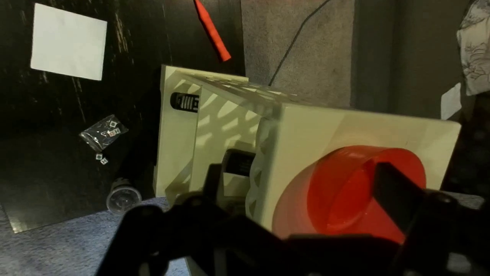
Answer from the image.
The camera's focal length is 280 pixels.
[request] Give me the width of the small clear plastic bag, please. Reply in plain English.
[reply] roughly 0.076m
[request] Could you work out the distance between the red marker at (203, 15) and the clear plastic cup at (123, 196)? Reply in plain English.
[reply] The distance is about 0.606m.
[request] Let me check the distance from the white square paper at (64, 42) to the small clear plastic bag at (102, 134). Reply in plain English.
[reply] The distance is about 0.276m.
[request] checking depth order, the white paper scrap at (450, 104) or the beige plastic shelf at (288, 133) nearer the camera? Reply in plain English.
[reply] I'd say the beige plastic shelf.
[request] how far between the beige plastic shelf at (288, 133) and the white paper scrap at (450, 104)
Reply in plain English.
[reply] I'd say 1.950m.
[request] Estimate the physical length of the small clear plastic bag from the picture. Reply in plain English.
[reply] Best guess, 0.117m.
